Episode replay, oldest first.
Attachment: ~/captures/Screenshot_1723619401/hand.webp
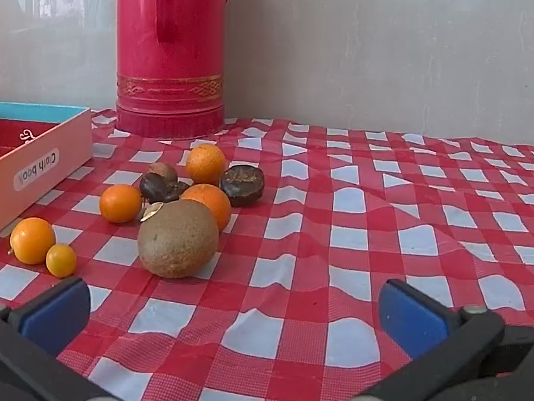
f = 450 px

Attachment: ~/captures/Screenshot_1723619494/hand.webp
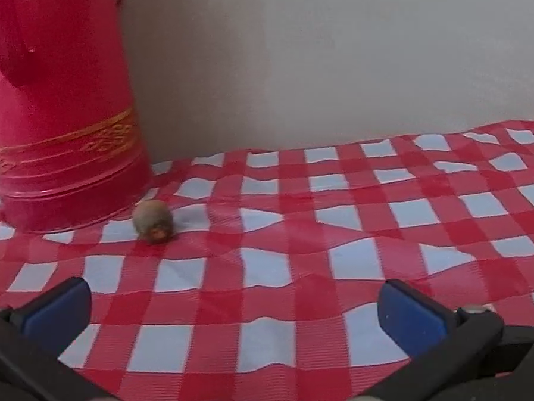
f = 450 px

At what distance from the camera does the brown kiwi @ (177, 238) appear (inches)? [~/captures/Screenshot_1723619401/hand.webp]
10.7 inches
